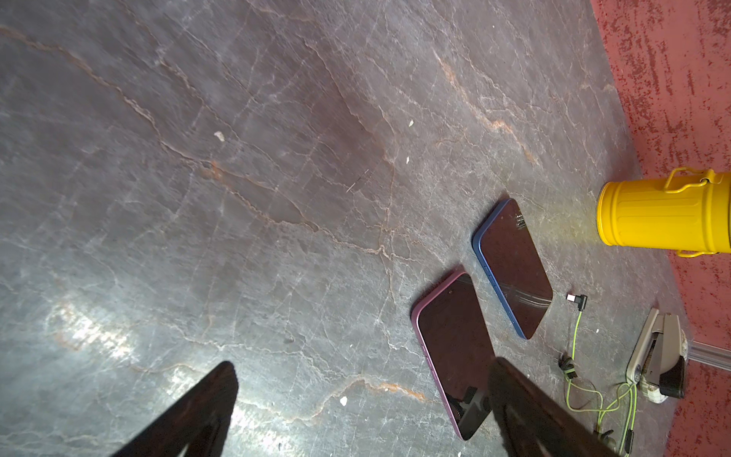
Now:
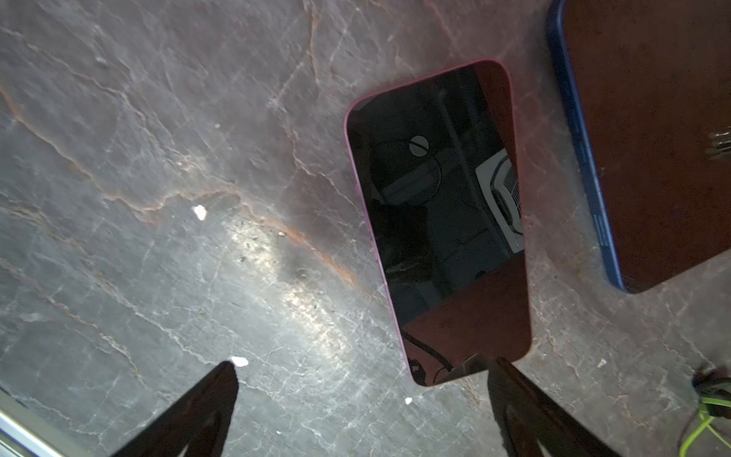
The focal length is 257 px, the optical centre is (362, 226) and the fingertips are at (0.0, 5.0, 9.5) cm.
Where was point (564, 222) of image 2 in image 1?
[497, 318]
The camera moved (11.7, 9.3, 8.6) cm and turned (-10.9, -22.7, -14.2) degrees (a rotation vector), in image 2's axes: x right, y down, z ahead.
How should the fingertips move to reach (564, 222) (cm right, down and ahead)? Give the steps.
Match in image 1: (497, 318)
Lens distortion: small, but non-square pixels can throw off triangulation
Depth by eye ≈ 13.3 cm
Right of the camera = (x − centre x) × depth / focal length = (564 − 362) × 13.3 / 257 = 10.5 cm
Down from the camera = (y − centre y) × depth / focal length = (222 − 226) × 13.3 / 257 = -0.2 cm
Offset = (right, down, depth) − fingertips = (10.5, -0.2, 13.3) − (0.0, 5.0, 9.5) = (10.5, -5.2, 3.8) cm
Would closing now pinch that exact spot? no
